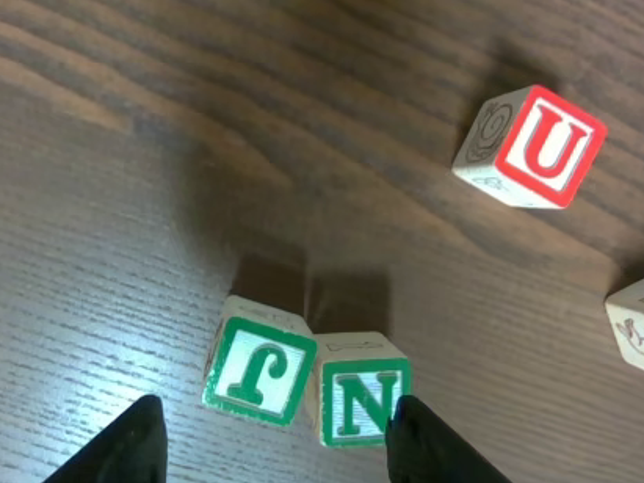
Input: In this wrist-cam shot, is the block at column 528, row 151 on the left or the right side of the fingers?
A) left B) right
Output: B
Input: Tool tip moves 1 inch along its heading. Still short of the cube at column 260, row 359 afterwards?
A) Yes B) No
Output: A
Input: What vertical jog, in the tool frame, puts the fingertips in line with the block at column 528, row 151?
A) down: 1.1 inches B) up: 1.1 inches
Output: B
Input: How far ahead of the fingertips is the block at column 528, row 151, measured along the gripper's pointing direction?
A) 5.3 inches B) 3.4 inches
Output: B
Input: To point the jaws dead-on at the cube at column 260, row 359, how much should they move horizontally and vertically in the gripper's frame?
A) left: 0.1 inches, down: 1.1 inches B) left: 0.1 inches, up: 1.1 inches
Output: A
